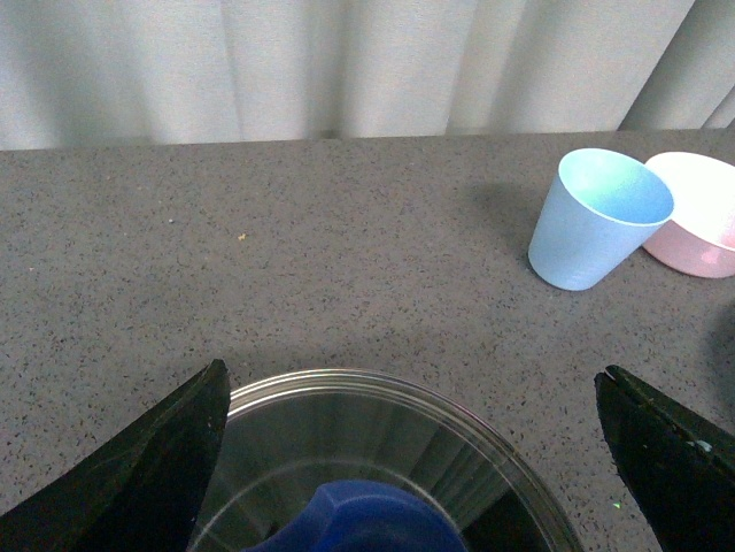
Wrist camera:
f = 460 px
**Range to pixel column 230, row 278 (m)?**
0.31

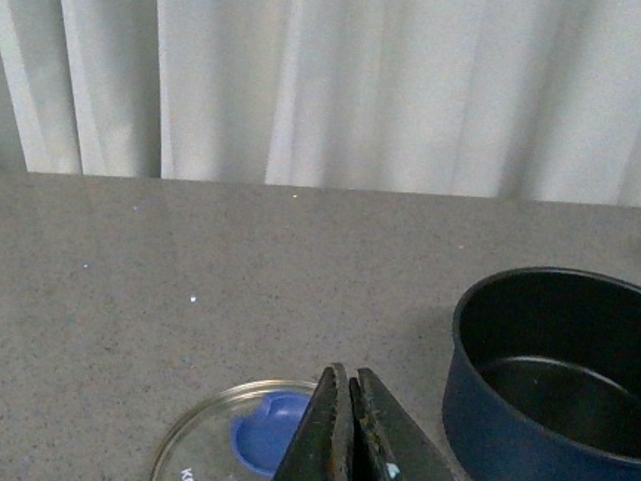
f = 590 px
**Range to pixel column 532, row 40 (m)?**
0.63

